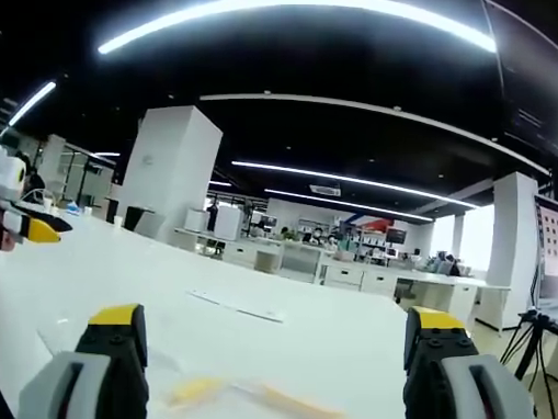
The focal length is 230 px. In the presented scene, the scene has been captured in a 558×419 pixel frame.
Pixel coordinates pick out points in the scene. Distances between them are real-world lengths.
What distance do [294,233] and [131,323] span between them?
522.5 centimetres

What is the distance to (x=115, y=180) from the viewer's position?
10.605 feet

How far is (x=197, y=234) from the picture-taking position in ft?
8.941

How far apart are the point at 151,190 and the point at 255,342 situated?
3.129 meters

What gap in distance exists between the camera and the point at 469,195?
4.048 metres

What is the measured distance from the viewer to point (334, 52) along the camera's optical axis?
1836mm

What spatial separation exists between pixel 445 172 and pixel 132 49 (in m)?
5.373

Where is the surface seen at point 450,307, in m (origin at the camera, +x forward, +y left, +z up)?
(1.970, -1.994, -1.137)

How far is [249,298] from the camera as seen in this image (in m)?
0.685

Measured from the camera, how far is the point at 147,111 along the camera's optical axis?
3308mm

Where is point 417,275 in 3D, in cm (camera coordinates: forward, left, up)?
(245.1, -173.3, -82.8)

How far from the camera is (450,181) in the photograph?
3.807 m

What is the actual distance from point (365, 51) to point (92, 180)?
21.303 ft

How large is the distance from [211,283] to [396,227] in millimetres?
5419

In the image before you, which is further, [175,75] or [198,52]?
[175,75]

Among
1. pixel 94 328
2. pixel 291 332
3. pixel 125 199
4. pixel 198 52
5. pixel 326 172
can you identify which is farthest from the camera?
pixel 326 172

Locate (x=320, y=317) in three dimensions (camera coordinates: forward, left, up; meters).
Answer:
(0.620, -0.123, -0.316)

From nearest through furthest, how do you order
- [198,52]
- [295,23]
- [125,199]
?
[295,23]
[198,52]
[125,199]

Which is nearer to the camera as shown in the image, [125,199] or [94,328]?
[94,328]

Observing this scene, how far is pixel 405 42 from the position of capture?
143.1cm

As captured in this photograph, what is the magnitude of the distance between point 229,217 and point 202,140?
1513 mm

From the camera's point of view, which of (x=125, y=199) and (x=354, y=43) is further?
(x=125, y=199)

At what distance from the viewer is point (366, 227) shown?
17.112 ft
